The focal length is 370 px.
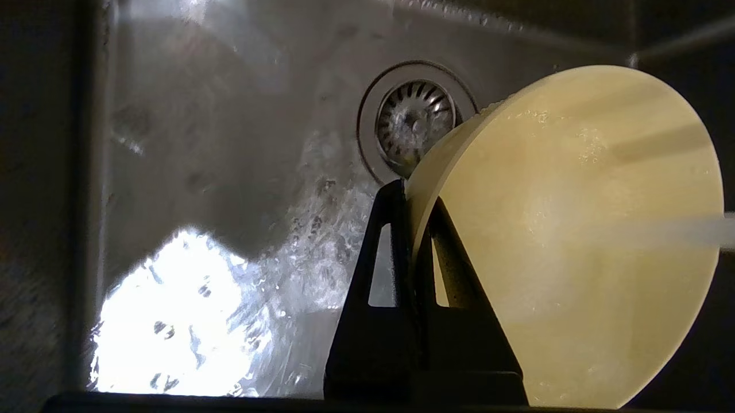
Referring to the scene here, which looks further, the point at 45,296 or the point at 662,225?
the point at 45,296

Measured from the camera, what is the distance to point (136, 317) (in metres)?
0.25

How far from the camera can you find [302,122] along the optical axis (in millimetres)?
279

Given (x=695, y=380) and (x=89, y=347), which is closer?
(x=89, y=347)

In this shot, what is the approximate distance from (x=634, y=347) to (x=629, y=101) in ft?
0.30

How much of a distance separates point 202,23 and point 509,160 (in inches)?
8.78

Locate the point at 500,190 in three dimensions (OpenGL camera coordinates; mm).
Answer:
(57, 8, -165)

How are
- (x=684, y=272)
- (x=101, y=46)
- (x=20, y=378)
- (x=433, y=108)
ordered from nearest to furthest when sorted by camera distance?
(x=684, y=272) < (x=20, y=378) < (x=101, y=46) < (x=433, y=108)

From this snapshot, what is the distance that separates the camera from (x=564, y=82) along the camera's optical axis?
4.79 inches

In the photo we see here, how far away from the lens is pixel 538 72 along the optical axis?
340 millimetres

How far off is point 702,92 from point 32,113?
47.1cm

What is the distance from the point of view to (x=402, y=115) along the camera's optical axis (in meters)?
0.31

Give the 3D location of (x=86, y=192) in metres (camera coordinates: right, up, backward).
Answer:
(-0.180, 0.010, -0.233)

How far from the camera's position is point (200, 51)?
0.830 feet

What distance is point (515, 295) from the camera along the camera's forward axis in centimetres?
16.8

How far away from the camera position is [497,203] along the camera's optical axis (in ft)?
0.55

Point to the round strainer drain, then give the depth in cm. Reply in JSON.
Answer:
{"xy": [414, 121], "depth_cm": 31.0}

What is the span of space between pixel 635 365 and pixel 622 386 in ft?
0.03
